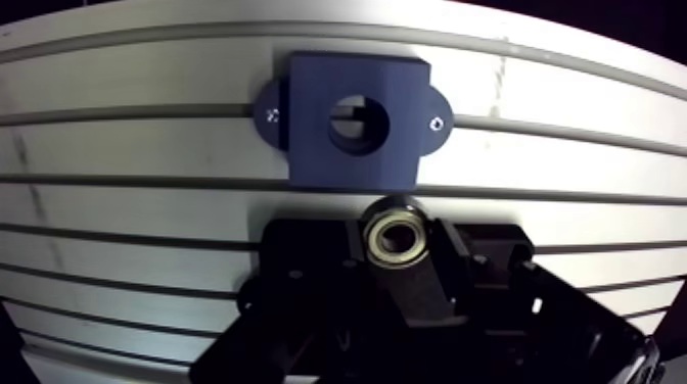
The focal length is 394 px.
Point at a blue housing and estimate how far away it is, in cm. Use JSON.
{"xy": [307, 128], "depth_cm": 21.2}
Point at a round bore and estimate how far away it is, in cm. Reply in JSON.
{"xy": [359, 123], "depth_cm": 23.7}
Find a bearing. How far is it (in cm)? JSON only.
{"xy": [395, 235], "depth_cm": 17.9}
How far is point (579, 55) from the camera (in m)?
0.212
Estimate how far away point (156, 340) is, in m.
0.331
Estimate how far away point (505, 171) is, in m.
0.252
